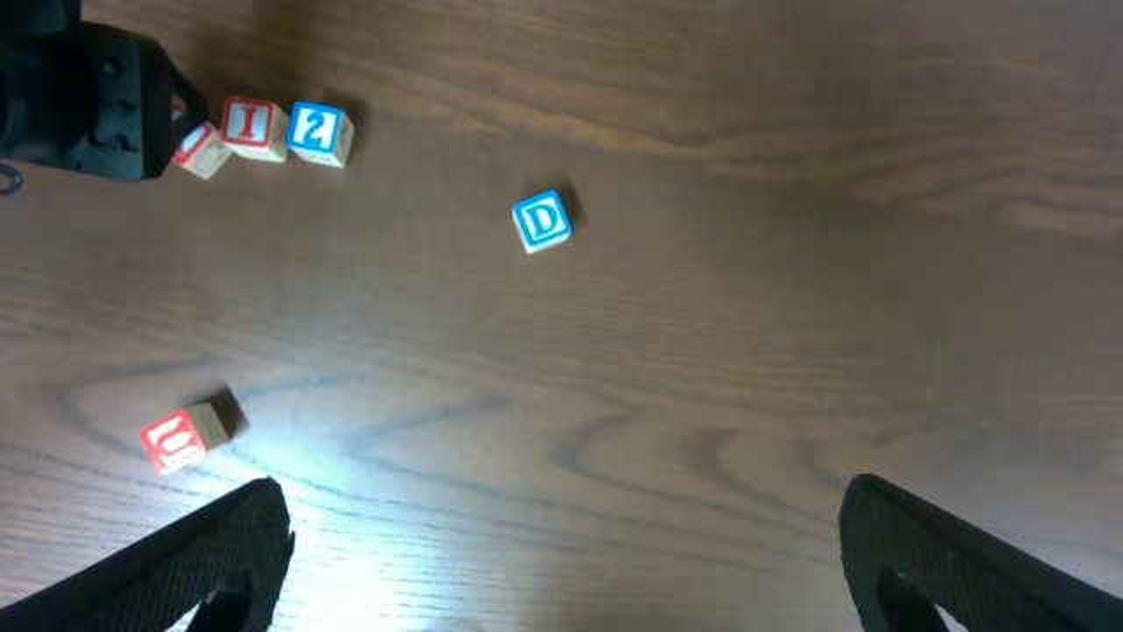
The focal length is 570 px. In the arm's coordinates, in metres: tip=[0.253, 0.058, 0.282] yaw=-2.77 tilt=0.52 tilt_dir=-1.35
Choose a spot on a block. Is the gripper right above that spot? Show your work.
Block: pixel (321, 130)
Where the gripper would land: (520, 400)
Gap right in the image ~ -0.126 m
Gap up in the image ~ 0.167 m
Image right, in the arm's axes = (cos(yaw), sin(yaw)) = (cos(-2.77), sin(-2.77)) = (-0.932, -0.363)
Image up, in the arm's axes = (-sin(yaw), cos(yaw)) = (0.363, -0.932)
Move = gap right * image right + gap up * image up = -0.126 * (-0.932, -0.363) + 0.167 * (0.363, -0.932) = (0.178, -0.110) m
Goal = tip + move = (0.253, 0.058) + (0.178, -0.110) = (0.431, -0.052) m
Distance to move = sqrt(0.178**2 + (-0.110)**2) = 0.209 m
Lined up (within 0.02 m)? 0.209 >= 0.02, so no
